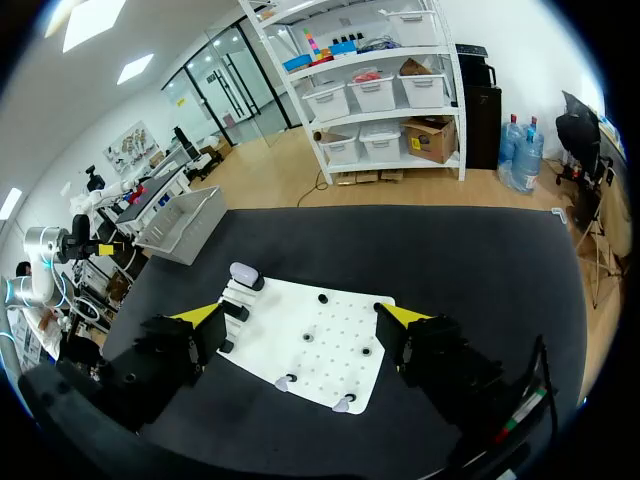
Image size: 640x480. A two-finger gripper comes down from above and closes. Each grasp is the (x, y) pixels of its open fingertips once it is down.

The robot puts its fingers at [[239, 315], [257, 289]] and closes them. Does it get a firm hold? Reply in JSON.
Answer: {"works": false, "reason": "finger_hits_object"}

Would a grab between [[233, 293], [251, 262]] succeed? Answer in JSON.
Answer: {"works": true}

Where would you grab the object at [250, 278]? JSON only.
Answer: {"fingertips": [[242, 291], [256, 267]]}

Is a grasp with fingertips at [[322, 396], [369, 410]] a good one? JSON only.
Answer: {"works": true}

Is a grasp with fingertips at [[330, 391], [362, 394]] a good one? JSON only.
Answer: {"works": false, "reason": "slips"}

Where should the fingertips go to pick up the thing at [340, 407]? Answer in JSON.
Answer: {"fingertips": [[335, 418], [354, 392]]}

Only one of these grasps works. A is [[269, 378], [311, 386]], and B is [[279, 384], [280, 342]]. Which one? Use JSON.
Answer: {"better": "A", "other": "finger_hits_object"}

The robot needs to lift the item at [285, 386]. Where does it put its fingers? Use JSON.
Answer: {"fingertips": [[288, 403], [289, 363]]}

